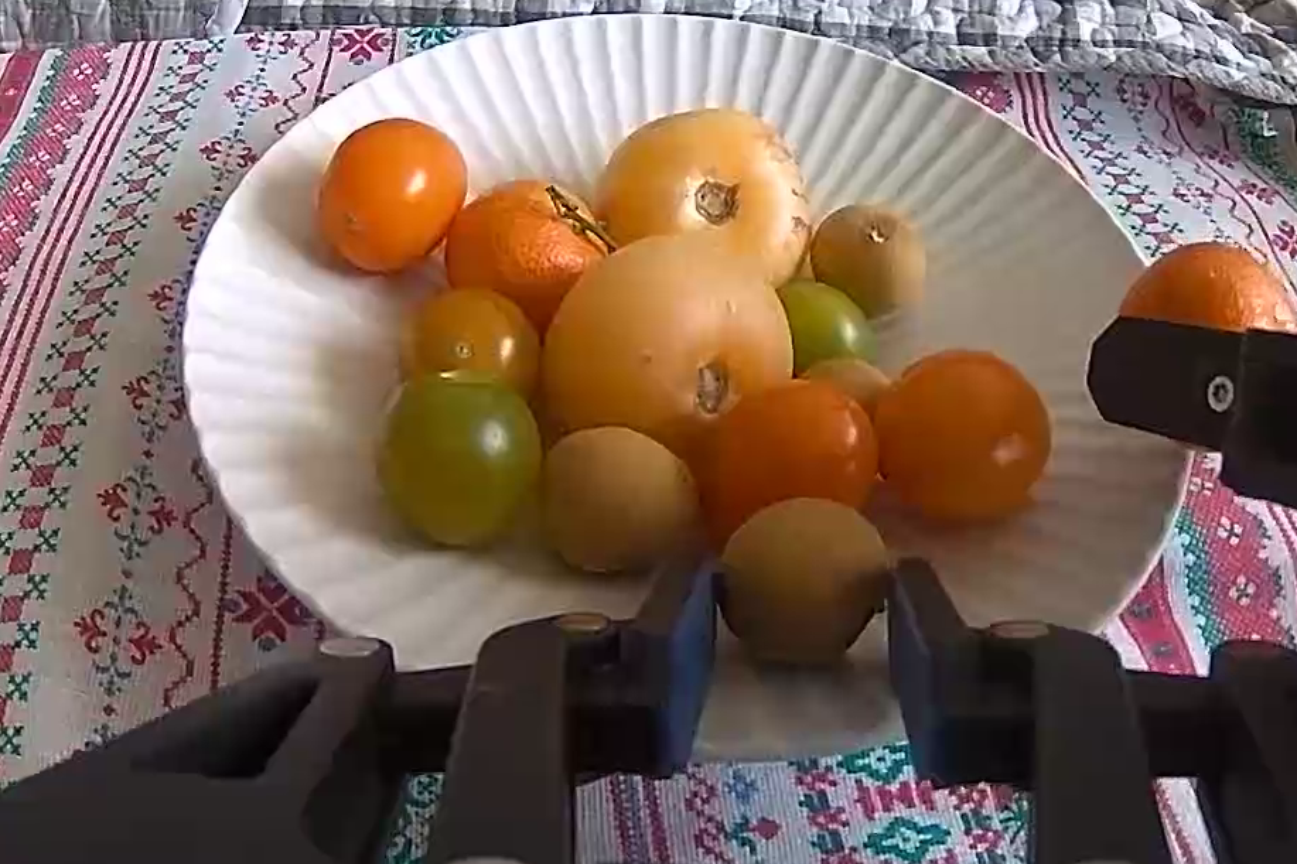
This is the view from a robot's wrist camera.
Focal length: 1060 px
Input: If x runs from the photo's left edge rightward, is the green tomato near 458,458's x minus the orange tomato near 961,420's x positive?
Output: no
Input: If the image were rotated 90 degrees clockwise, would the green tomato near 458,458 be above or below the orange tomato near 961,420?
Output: above
